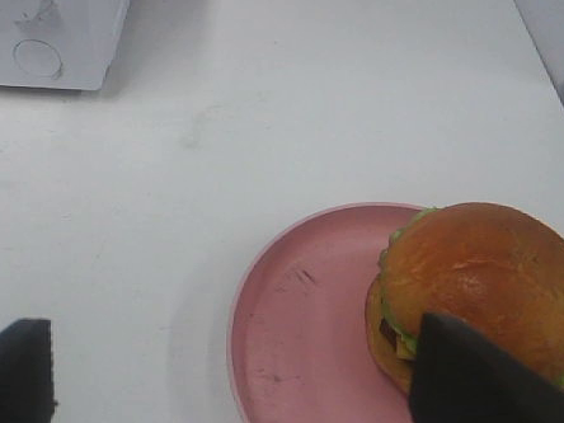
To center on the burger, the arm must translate right.
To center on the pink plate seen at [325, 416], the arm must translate right.
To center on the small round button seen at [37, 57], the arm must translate left.
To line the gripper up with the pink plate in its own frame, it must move 16.5 cm down.
